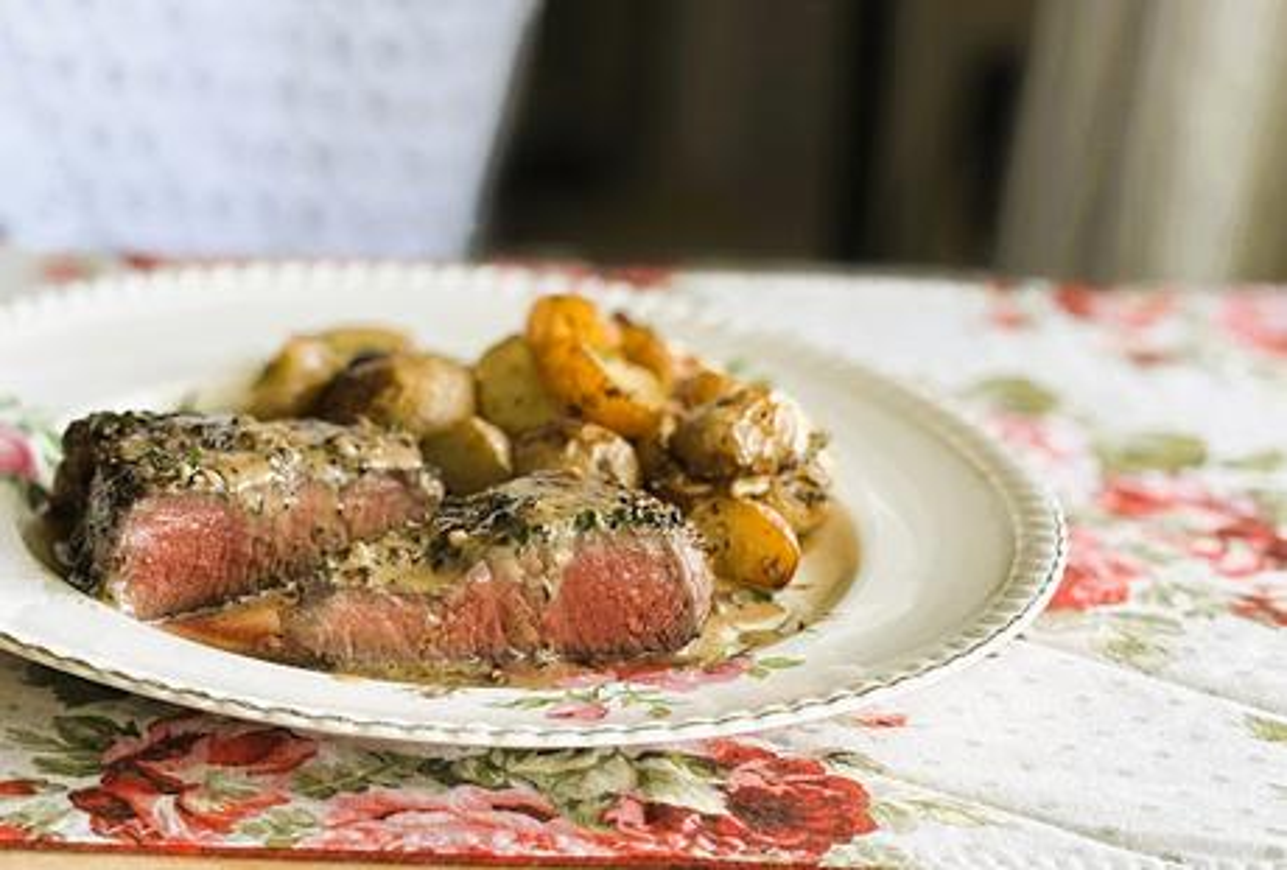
nearer the camera, the filet steak at (x=513, y=580) or the roasted potato at (x=314, y=367) = the filet steak
length of the filet steak at (x=513, y=580) = 8.9 centimetres
line length the filet steak at (x=513, y=580) to the roasted potato at (x=314, y=367) = 14.8 centimetres
